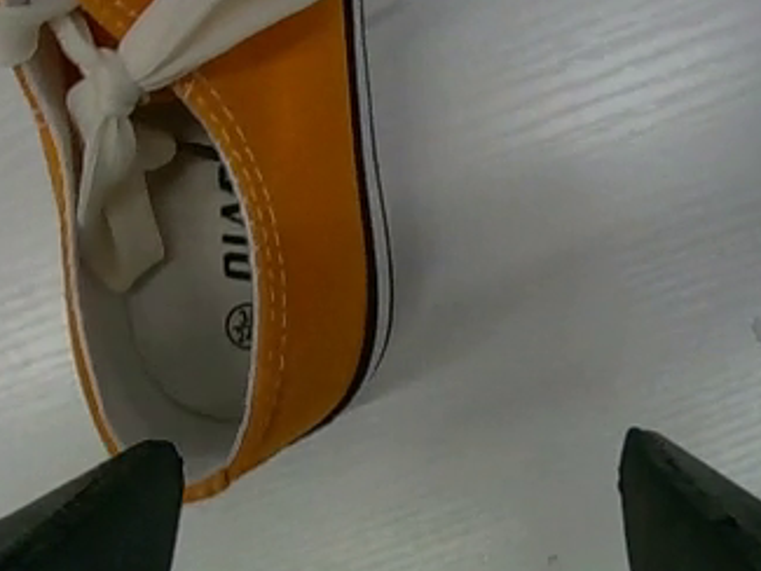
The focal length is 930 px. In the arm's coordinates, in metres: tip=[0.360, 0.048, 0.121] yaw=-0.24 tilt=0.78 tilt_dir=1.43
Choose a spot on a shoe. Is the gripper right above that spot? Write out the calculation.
Shoe: at (169, 1)
Going straight down, the gripper lands at: (448, 376)
Offset right in the picture: about -0.041 m
Offset up in the picture: about 0.078 m
Picture right, in the arm's axes = (cos(yaw), sin(yaw)) = (cos(-0.24), sin(-0.24)) = (0.971, -0.238)
Picture up, in the arm's axes = (-sin(yaw), cos(yaw)) = (0.238, 0.971)
Move = offset right * picture right + offset up * picture up = -0.041 * (0.971, -0.238) + 0.078 * (0.238, 0.971) = (-0.021, 0.085) m
Goal = tip + move = (0.360, 0.048) + (-0.021, 0.085) = (0.339, 0.133) m
Distance to move = sqrt((-0.021)^2 + 0.085^2) = 0.088 m
Lined up (within 0.02 m)? 0.088 >= 0.02, so no
